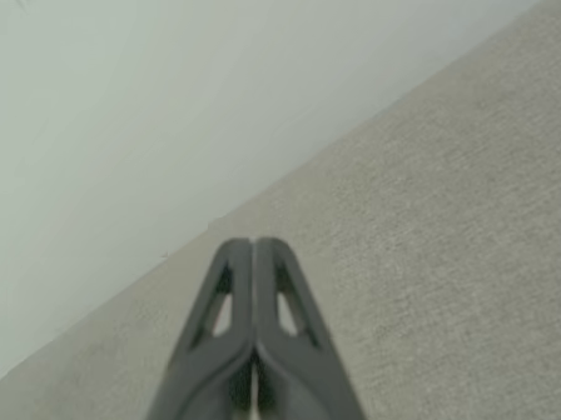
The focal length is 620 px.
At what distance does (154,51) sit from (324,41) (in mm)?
173

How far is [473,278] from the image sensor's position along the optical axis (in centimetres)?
27.4

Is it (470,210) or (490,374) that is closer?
(490,374)

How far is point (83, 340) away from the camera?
1.874 ft

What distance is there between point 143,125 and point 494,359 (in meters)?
0.517

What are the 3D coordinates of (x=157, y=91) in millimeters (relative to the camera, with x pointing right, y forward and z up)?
(-131, 652, 127)

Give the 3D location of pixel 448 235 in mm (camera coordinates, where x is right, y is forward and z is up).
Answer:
(82, 305, -12)

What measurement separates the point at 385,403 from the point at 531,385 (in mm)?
62

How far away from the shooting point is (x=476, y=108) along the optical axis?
37.2 centimetres

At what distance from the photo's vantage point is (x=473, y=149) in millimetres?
342

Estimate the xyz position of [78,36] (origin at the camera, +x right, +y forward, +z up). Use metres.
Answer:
(-0.207, 0.623, 0.178)

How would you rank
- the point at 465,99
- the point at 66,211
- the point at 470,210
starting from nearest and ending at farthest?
1. the point at 470,210
2. the point at 465,99
3. the point at 66,211

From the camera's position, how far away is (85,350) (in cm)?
54.8

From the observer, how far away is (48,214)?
75.7cm

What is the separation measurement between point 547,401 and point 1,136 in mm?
654

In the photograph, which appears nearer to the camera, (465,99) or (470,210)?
(470,210)

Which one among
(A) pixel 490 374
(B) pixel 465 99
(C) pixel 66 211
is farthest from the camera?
(C) pixel 66 211

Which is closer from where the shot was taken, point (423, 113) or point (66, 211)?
point (423, 113)

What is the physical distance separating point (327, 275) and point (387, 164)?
0.091m

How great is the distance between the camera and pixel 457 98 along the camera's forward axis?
399mm

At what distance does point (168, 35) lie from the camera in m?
0.618

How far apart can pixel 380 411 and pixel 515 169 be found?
13.5 centimetres

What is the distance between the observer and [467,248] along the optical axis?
0.948ft
